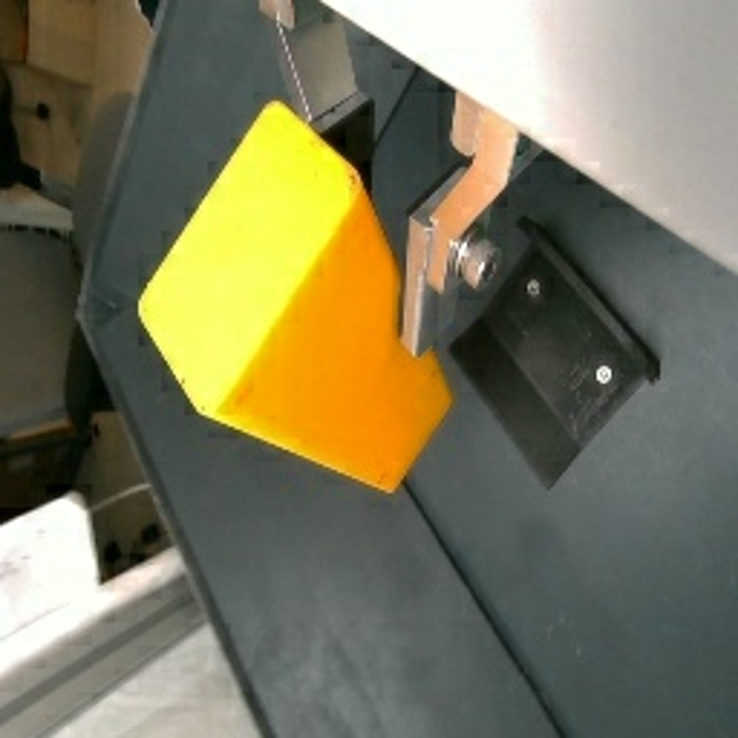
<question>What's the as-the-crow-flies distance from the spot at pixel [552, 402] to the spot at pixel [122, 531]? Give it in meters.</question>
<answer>~2.299 meters</answer>
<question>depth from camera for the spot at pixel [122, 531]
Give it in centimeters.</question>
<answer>~217.3 centimeters</answer>
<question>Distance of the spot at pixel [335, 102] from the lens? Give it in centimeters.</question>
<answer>~13.7 centimeters</answer>
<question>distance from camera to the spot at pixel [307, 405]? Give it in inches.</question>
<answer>~5.5 inches</answer>
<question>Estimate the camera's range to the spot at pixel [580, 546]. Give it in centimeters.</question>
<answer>~38.3 centimeters</answer>
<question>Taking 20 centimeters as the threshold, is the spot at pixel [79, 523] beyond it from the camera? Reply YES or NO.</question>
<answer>YES</answer>
